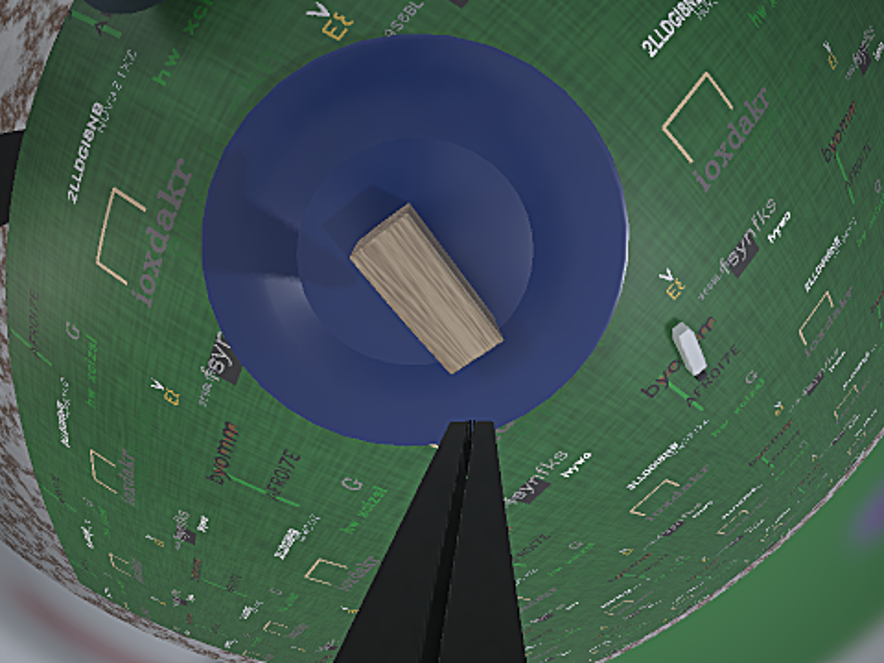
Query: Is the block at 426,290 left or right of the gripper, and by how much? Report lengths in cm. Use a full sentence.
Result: The lateral move that lines the hand up with the block at 426,290 is 2.1 centimeters left.
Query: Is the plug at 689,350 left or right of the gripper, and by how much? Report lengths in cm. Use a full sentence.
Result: The lateral move that lines the hand up with the plug at 689,350 is 13.1 centimeters right.
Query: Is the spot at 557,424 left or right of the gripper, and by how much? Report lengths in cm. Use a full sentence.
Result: The lateral move that lines the hand up with the spot at 557,424 is 4.7 centimeters right.
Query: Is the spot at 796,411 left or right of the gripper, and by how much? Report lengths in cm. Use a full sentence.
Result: The lateral move that lines the hand up with the spot at 796,411 is 33.3 centimeters right.
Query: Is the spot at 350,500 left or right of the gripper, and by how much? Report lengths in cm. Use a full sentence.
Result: The lateral move that lines the hand up with the spot at 350,500 is 9.8 centimeters left.
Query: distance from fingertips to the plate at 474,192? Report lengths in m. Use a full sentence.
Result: Distance from the claw tips to the plate at 474,192 is estimated at 0.103 meters.
